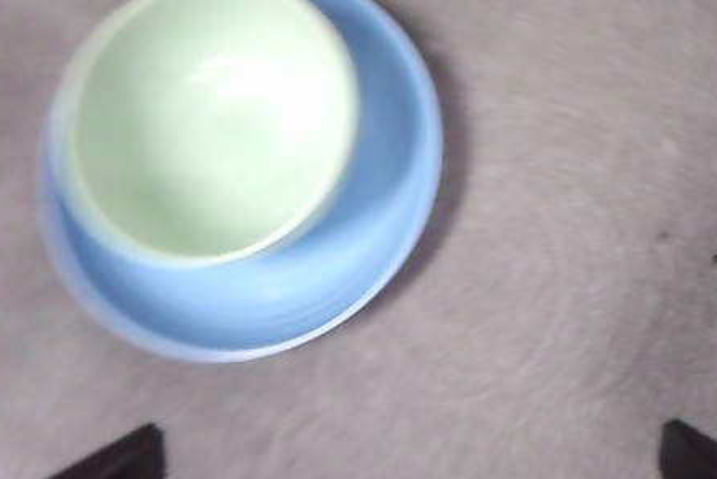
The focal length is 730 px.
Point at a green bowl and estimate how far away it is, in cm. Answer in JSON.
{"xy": [206, 106], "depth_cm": 36.9}
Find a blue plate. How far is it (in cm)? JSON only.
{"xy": [231, 312], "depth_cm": 35.0}
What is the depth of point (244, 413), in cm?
34.9
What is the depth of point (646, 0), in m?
0.356
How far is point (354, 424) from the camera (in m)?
0.338
